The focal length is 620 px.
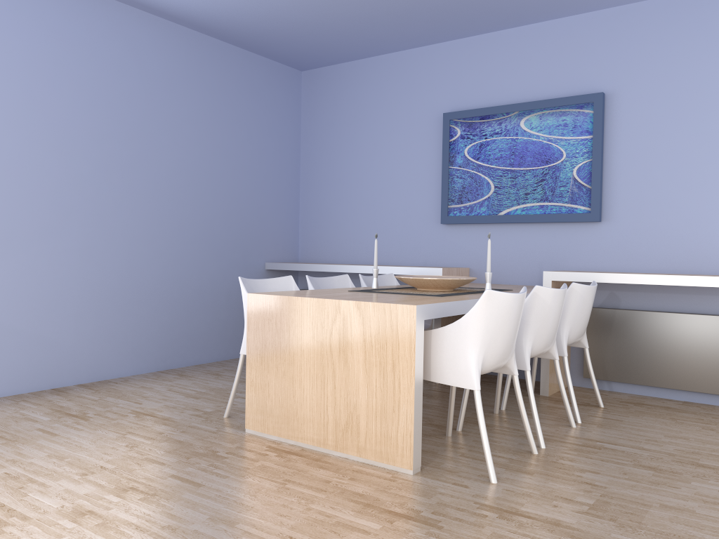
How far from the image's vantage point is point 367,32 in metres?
4.95

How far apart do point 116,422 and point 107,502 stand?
1.14 metres

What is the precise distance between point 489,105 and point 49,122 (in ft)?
10.4

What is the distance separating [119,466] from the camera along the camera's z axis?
8.74ft

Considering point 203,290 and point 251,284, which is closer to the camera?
point 251,284

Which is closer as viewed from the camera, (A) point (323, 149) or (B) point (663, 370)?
(B) point (663, 370)

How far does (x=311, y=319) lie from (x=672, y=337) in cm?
256

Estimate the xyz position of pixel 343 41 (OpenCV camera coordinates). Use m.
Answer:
(-0.13, -1.89, 5.16)

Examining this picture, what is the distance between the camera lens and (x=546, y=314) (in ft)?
10.3

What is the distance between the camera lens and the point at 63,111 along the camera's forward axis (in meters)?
4.13

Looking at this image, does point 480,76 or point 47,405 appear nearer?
point 47,405

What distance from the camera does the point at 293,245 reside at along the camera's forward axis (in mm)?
6021

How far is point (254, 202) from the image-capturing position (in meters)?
5.58

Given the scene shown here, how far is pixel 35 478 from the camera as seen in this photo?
8.20 ft

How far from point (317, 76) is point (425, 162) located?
1.49m

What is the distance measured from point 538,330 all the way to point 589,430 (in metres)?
0.69

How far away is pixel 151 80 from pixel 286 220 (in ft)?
5.90

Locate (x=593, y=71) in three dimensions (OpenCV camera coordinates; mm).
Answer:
(1671, -1411, 4444)

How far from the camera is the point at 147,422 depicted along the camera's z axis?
3.35m

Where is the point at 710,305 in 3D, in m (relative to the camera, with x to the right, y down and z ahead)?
(2.27, 0.23, 4.03)

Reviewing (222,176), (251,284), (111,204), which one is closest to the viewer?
(251,284)

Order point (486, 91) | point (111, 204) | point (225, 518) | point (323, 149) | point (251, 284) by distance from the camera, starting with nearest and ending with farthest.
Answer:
1. point (225, 518)
2. point (251, 284)
3. point (111, 204)
4. point (486, 91)
5. point (323, 149)

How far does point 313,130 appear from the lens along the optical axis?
5.96m
